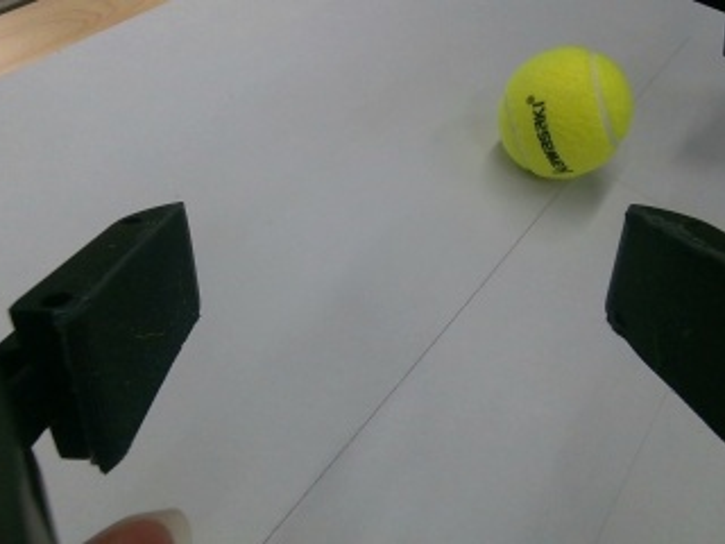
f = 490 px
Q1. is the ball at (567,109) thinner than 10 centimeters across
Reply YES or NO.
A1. YES

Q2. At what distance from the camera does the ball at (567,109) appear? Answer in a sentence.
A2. In this image, the depth of the ball at (567,109) is roughly 9.1 inches.

